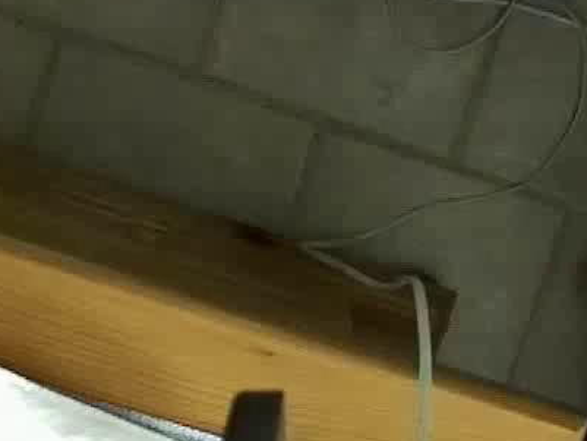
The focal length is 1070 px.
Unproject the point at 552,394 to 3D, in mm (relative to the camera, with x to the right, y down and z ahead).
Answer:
(307, 206, 1239)

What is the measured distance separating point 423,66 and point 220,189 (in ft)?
0.88

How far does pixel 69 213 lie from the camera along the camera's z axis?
3.837 feet

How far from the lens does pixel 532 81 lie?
1208mm

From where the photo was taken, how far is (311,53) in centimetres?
122.0

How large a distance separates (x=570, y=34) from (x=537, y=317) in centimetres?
32.3

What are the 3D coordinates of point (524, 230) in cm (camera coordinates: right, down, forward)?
(26.7, 1.2, 122.5)

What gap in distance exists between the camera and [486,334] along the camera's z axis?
123.7cm

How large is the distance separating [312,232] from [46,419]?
26.06 inches

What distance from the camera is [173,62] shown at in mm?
1229

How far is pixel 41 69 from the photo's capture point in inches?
48.78

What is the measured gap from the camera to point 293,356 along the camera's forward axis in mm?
601

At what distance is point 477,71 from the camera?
1211 millimetres

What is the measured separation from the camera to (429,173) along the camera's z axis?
122.5 centimetres

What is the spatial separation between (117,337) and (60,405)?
49mm

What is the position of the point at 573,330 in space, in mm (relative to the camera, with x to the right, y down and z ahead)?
(328, 129, 1232)

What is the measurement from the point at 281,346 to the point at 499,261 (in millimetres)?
676

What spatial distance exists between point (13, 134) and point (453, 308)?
0.54m
